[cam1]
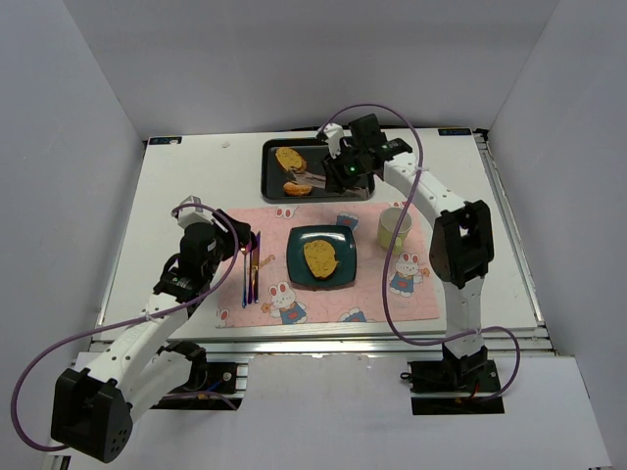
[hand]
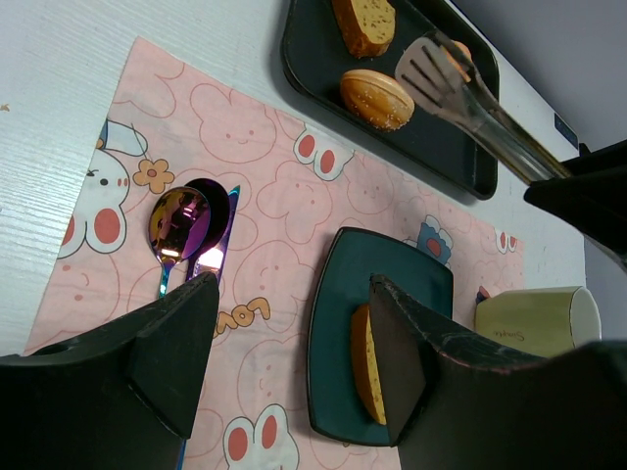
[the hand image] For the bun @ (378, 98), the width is 4 centimetres.
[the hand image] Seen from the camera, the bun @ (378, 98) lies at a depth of 35 centimetres.
